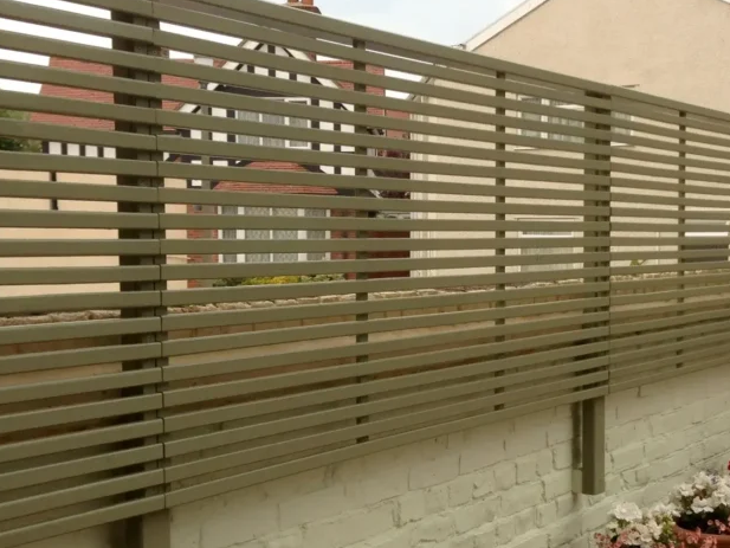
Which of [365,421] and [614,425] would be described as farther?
[614,425]

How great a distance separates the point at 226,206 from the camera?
7.23 feet

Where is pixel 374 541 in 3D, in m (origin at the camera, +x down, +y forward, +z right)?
(0.70, 2.65, 0.02)

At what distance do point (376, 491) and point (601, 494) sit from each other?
1341 millimetres

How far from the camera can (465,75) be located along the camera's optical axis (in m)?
2.89

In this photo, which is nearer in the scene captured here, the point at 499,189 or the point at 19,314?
the point at 19,314

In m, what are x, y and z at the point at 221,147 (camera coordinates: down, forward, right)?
(-0.24, 2.03, -0.27)

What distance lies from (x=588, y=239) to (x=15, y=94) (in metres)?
2.13

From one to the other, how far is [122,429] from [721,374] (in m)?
3.38

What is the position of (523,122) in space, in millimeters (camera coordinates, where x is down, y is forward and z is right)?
(-468, 3155, 492)

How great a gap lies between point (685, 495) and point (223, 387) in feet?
7.48

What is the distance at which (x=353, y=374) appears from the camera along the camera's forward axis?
8.02 feet

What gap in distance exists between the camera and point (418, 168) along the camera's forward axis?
256 cm

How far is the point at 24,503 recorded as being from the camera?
1768mm

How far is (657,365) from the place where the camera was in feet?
12.7

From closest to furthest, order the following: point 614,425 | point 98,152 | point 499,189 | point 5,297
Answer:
point 5,297 → point 98,152 → point 499,189 → point 614,425

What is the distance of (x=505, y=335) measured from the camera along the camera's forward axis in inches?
120

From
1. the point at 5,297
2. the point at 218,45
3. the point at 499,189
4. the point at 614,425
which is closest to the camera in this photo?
the point at 5,297

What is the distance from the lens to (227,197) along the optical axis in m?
2.15

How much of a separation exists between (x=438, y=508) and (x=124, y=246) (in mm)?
1361

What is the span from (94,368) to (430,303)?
100cm

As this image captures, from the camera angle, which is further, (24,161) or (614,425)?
(614,425)

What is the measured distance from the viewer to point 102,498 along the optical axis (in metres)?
1.93
